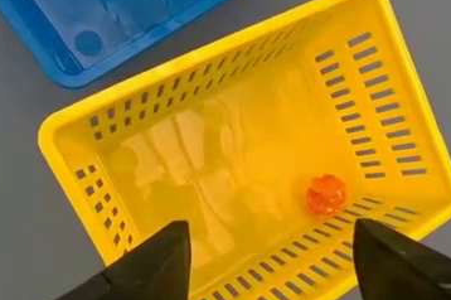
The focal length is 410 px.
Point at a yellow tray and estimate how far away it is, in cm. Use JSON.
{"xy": [199, 145], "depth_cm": 20.8}
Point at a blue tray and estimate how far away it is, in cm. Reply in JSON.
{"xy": [92, 3], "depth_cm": 19.1}
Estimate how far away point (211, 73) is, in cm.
17.8
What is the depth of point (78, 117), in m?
0.137
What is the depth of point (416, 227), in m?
0.187
